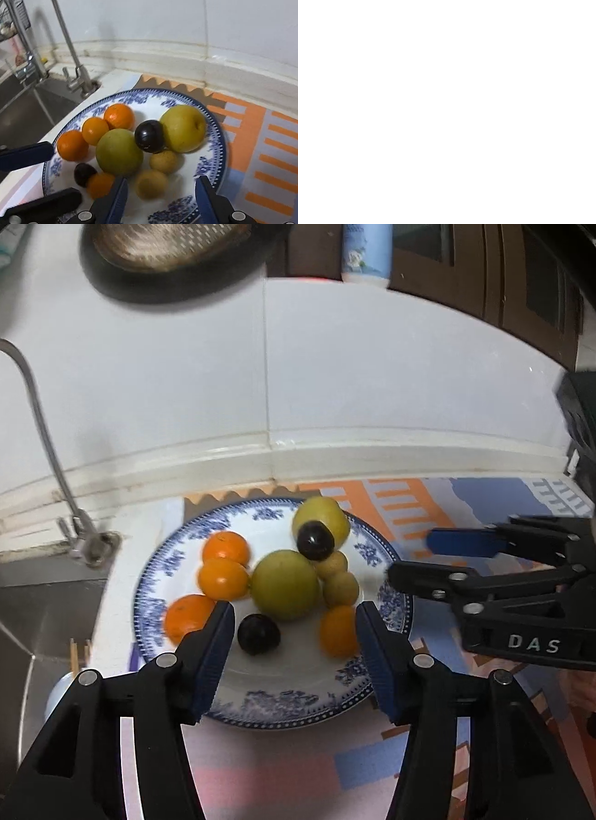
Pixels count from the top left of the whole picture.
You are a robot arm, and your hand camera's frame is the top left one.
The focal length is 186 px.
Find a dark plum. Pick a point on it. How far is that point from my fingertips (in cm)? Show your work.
Where the fingertips would meet: pixel (163, 181), depth ≈ 12.9 cm
Dark plum: pixel (149, 136), depth ≈ 16.3 cm
Ahead = object depth - fingertip depth = 16.3 - 12.9 = 3.4 cm
Right of the fingertips ≈ -1.1 cm
Down from the fingertips ≈ -3.2 cm
Distance = √(ahead² + right² + down²) = √(3.4² + (-1.1)² + (-3.2)²) = 4.8 cm
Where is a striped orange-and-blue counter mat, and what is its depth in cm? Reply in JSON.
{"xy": [288, 164], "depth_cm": 16.5}
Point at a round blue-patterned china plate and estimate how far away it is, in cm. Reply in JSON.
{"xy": [214, 161], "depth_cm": 17.2}
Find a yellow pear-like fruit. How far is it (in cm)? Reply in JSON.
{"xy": [183, 128], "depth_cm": 17.0}
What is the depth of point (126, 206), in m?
0.161
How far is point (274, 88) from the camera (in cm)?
21.9
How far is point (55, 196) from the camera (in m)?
0.094
